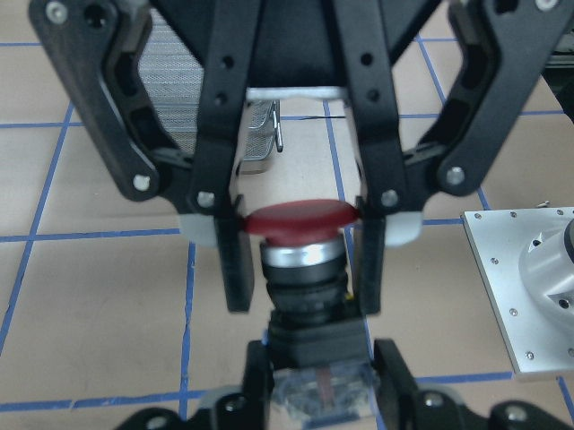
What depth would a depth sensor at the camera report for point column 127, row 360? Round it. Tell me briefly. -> Point column 127, row 360 sits about 21 inches away.
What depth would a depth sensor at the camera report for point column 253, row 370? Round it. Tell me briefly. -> Point column 253, row 370 sits about 5 inches away.
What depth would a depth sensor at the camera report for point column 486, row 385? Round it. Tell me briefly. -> Point column 486, row 385 sits about 21 inches away.
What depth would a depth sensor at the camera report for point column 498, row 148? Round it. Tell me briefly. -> Point column 498, row 148 sits about 5 inches away.
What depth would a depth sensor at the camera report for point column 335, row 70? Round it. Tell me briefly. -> Point column 335, row 70 sits about 4 inches away.
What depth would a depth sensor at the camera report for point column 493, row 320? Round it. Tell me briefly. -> Point column 493, row 320 sits about 23 inches away.
